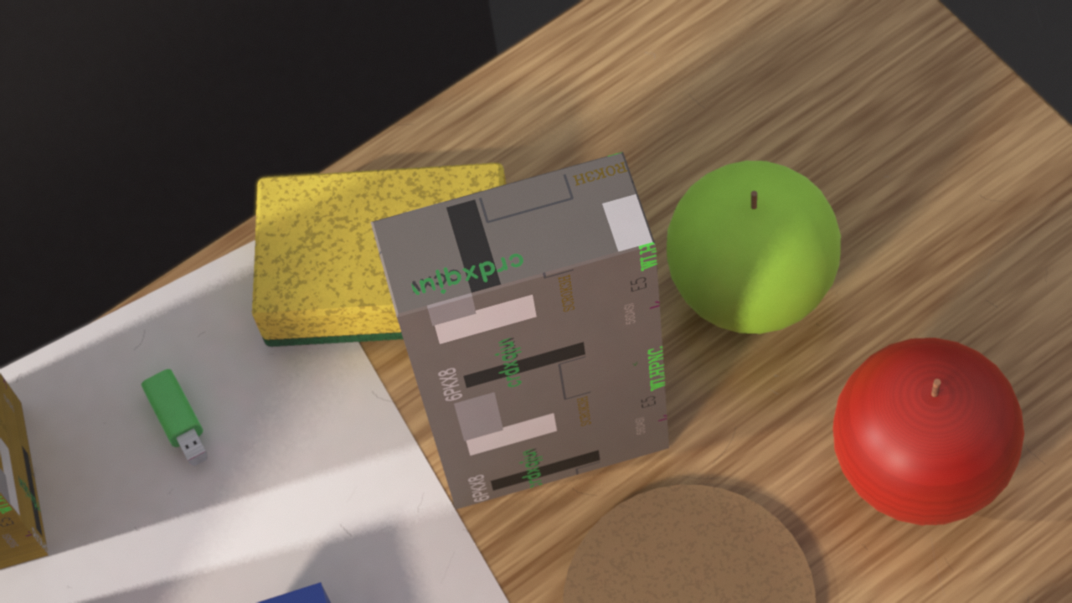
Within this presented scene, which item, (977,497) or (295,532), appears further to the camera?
(295,532)

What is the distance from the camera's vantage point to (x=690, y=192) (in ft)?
2.76

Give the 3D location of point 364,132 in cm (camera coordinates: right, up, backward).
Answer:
(-12.7, 12.5, -157.6)

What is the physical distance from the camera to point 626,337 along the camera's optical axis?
752 millimetres

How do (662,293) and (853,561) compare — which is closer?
(853,561)

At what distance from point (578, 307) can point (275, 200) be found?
20.6cm

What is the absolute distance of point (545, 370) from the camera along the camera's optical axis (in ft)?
2.48

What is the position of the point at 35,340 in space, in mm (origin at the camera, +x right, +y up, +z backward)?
(-356, -28, -1507)

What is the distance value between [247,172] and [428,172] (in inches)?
25.84

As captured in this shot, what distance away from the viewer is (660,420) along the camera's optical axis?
821 millimetres

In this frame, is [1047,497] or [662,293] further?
[662,293]

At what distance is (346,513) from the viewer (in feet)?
2.77

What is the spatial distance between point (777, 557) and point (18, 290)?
2.566 feet

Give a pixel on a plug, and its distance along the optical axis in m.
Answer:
(175,414), 0.859 m

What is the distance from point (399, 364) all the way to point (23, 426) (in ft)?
0.51

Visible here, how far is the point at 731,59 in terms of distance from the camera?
36.66 inches

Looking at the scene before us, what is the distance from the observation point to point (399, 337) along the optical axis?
87.7cm

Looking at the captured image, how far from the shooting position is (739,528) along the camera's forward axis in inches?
32.47
